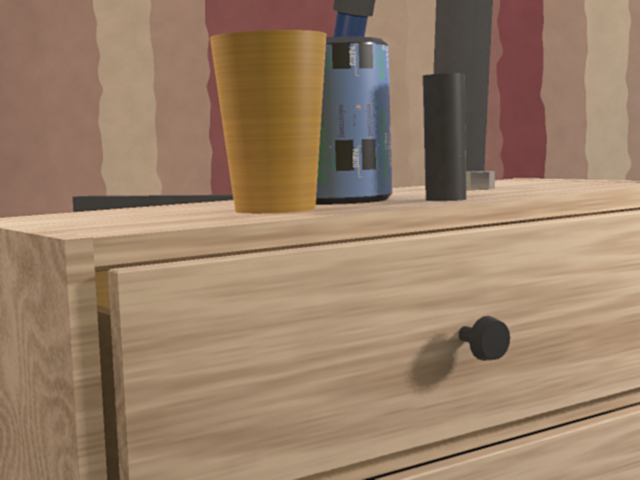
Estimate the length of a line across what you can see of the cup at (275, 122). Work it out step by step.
Real span: about 6.0 cm
Endpoints: (222, 122), (320, 122)
Span in pixels = 320 - 222 = 98 px
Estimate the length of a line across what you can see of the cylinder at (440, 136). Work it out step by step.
Real span: about 2.6 cm
Endpoints: (424, 137), (464, 136)
Span in pixels = sqrt((464 - 424)^2 + (137 - 136)^2) = 40 px
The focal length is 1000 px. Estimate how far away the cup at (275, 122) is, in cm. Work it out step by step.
Distance = focal length * real span / span in pixels = 1000 * 6.0 / 98 = 61.2 cm
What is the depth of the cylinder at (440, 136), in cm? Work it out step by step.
Distance = focal length * real span / span in pixels = 1000 * 2.6 / 40 = 65.0 cm
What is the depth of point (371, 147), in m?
0.668
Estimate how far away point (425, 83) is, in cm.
66.4
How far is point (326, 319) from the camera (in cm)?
56.7
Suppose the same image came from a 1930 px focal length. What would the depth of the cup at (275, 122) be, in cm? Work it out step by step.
Distance = focal length * real span / span in pixels = 1930 * 6.0 / 98 = 118.2 cm
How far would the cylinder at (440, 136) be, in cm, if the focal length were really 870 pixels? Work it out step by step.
Distance = focal length * real span / span in pixels = 870 * 2.6 / 40 = 56.5 cm
